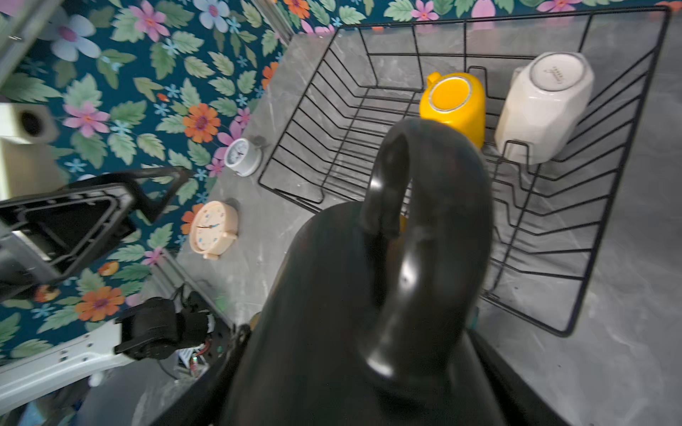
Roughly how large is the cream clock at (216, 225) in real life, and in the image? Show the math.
True size ≈ 13.1 cm
Edges: (199, 253), (230, 205)
Apparent size = √((230 - 199)² + (253 - 205)²) = 57 px
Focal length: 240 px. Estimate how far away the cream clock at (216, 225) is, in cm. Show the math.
Depth = focal length · true size / apparent size = 240 · 13.1 / 57 = 55.2 cm
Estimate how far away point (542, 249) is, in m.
0.32
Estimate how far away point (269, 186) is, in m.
0.58
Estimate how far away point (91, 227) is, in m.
0.19
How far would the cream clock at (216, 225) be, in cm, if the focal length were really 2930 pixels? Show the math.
Depth = focal length · true size / apparent size = 2930 · 13.1 / 57 = 673.4 cm
